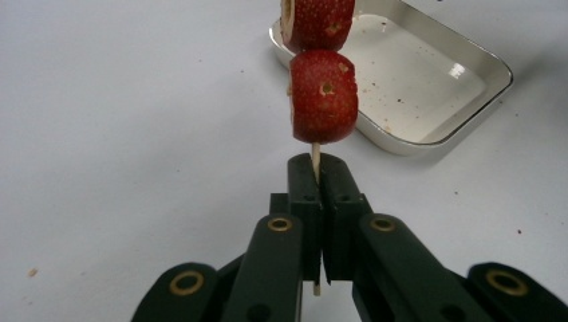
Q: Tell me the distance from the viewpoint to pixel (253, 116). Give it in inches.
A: 7.4 in
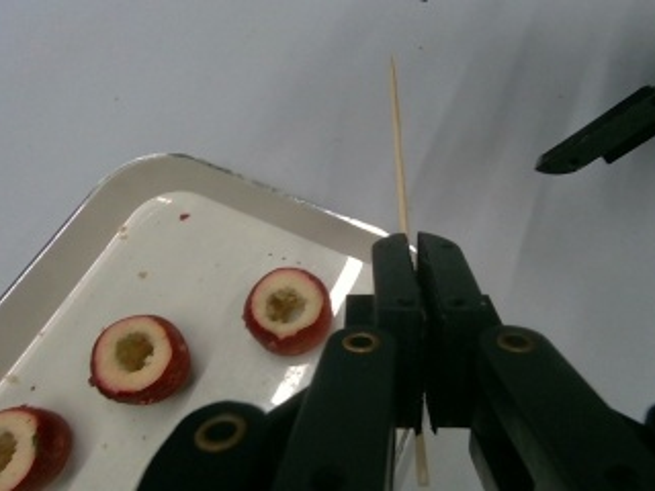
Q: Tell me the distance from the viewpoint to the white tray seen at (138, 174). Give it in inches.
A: 7.7 in
